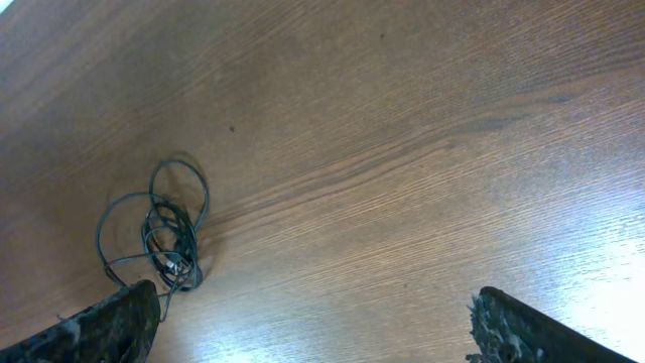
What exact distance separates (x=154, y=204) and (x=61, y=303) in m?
0.257

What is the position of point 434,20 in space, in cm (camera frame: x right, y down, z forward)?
(10.2, -14.2, 28.8)

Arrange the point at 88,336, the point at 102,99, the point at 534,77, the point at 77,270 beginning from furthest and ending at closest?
the point at 77,270 → the point at 102,99 → the point at 534,77 → the point at 88,336

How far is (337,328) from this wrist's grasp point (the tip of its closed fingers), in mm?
289

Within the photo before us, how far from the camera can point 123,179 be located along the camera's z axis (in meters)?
0.425

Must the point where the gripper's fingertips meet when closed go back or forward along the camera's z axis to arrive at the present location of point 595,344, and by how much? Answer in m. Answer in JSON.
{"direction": "back", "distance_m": 0.032}

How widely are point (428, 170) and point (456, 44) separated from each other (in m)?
0.113

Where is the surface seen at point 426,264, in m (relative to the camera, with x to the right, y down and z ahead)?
(0.104, 0.081, 0.316)

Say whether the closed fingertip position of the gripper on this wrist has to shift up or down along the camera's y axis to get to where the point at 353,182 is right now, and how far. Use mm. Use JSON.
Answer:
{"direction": "up", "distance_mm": 34}

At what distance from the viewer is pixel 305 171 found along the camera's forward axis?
13.53 inches

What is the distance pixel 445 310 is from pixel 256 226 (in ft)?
0.703

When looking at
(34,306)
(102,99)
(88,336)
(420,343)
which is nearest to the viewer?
(88,336)

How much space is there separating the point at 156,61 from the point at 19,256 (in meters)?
0.403

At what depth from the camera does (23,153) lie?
48.1 cm

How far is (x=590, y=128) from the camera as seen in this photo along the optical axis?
26.2cm

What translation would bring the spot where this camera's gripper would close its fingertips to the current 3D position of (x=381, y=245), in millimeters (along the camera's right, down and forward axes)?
(62, 29, 233)

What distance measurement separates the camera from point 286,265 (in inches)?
14.35

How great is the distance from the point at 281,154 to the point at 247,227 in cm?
9.4

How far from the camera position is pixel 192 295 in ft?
1.352

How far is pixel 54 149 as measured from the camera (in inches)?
18.08

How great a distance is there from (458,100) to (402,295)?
0.639ft

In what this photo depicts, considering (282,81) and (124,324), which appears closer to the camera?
(124,324)

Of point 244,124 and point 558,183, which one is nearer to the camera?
point 558,183

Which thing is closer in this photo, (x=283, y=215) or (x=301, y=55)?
(x=301, y=55)

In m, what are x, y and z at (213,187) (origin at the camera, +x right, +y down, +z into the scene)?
(-0.124, 0.007, 0.382)

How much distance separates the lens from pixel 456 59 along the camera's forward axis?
0.940ft

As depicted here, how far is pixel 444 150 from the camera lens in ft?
0.979
